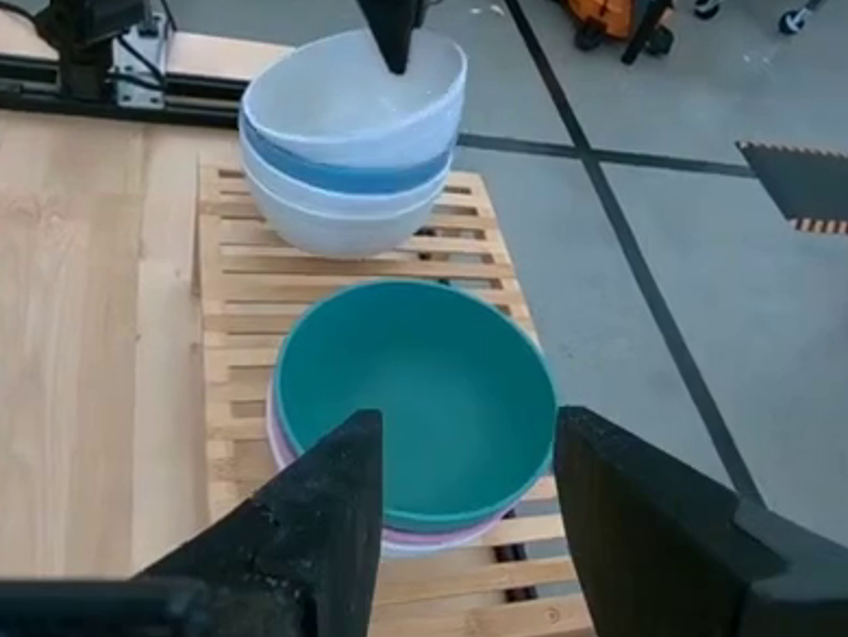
nearest to tool tip (the dark green bowl seen at <414, 403> vs the blue bowl seen at <342, 166>): The dark green bowl.
the white bowl seen at <351, 81> distance from lens: 51 cm.
required lateral move for the white bowl seen at <351, 81>: Left.
